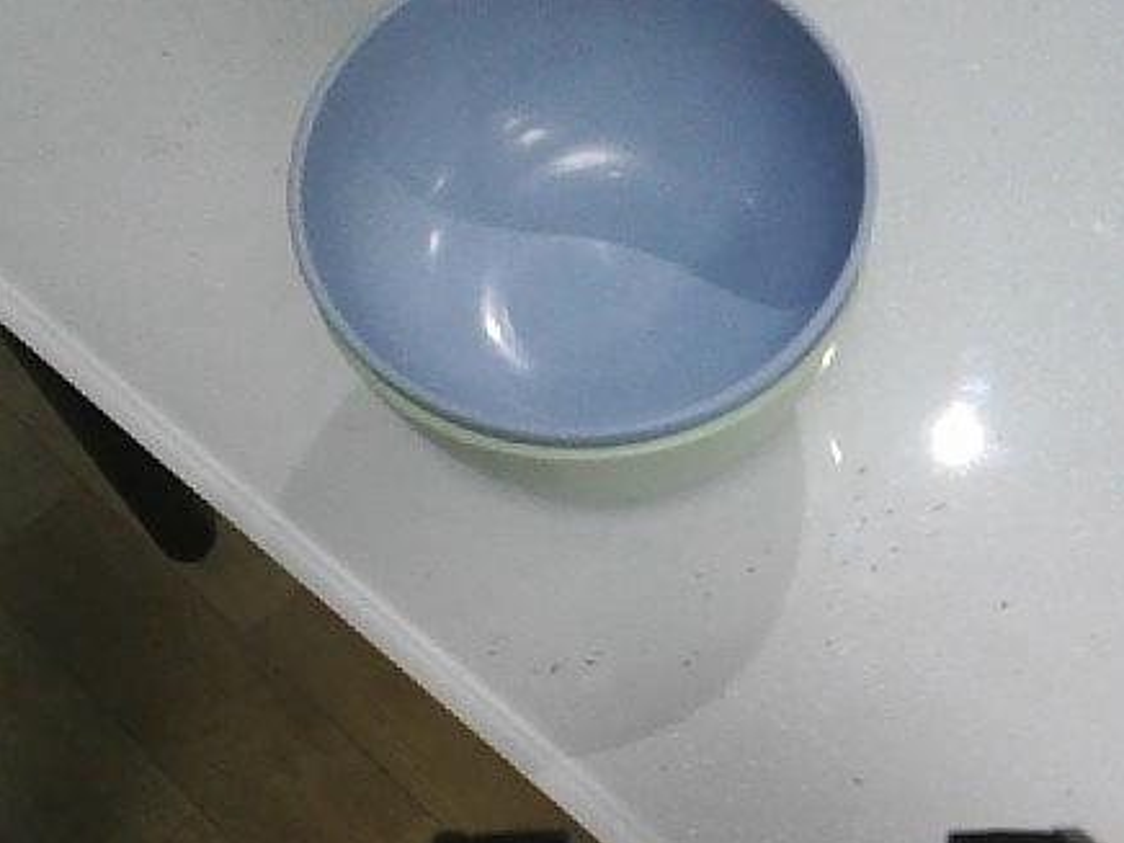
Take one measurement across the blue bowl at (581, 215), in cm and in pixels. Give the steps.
Real span ≈ 13.3 cm
Edges: (292, 222), (867, 222)
Span in the image = 867 - 292 = 575 px
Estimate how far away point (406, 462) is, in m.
0.351
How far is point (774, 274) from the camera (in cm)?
34.1
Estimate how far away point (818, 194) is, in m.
0.322
